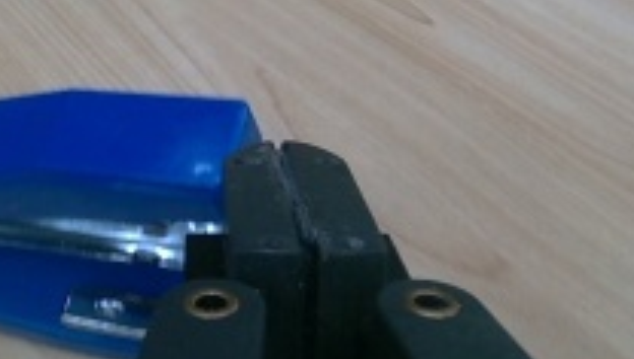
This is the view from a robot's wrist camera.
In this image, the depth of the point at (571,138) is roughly 20.4 cm.
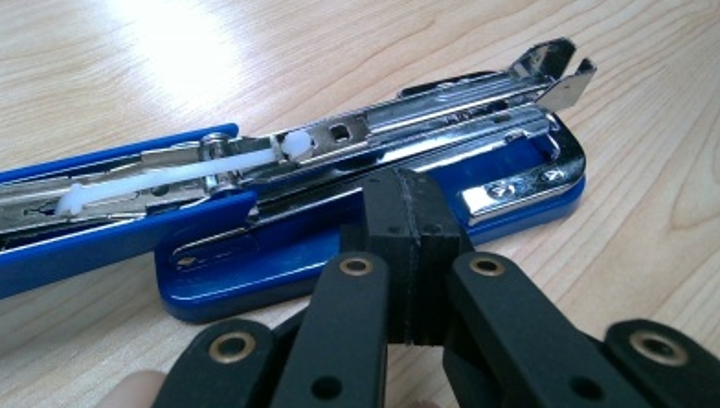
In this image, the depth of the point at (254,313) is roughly 10.8 cm.
